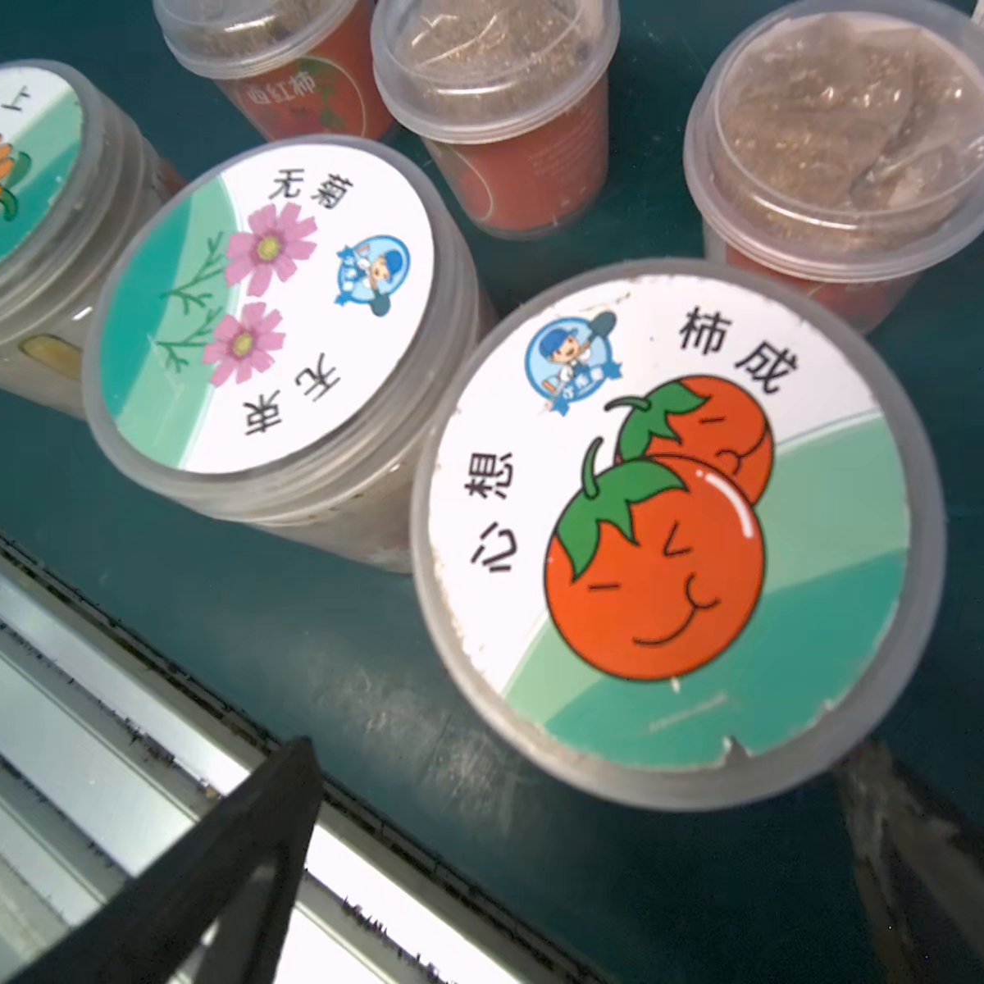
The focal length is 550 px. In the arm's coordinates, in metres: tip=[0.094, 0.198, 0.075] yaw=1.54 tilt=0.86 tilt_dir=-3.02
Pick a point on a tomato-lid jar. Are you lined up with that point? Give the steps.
Tomato-lid jar: pixel (679, 529)
Where the gripper would land if lowered vertically: (573, 781)
Gap right in the image ≈ 0.020 m
Gap up in the image ≈ 0.036 m
Image right, in the arm's axes = (cos(yaw), sin(yaw)) = (cos(1.54), sin(1.54)) = (0.031, 1.000)
Image up, in the arm's axes = (-sin(yaw), cos(yaw)) = (-1.000, 0.031)
Move = gap right × image right + gap up × image up = 0.020 × (0.031, 1.000) + 0.036 × (-1.000, 0.031) = (-0.035, 0.021) m
New position = tip + move = (0.094, 0.198) + (-0.035, 0.021) = (0.059, 0.219) m
Distance to move = √((-0.035)² + 0.021²) = 0.041 m
Lined up (within 0.02 m)? 0.041 ≥ 0.02, so no
